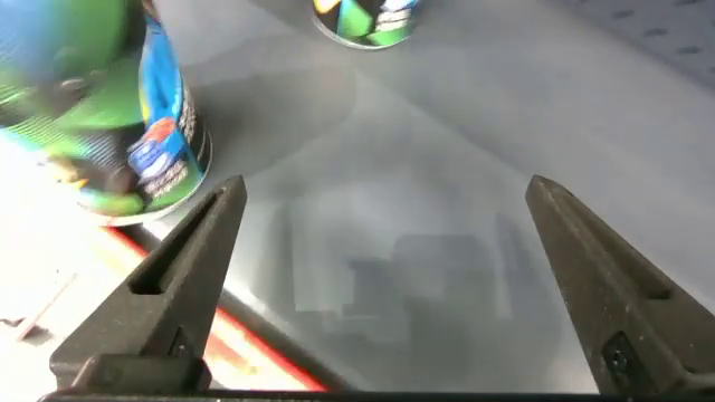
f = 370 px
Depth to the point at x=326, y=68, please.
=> 0.218 meters
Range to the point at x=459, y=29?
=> 0.252 meters
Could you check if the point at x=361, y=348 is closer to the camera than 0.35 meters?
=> yes
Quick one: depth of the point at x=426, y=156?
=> 0.203 meters
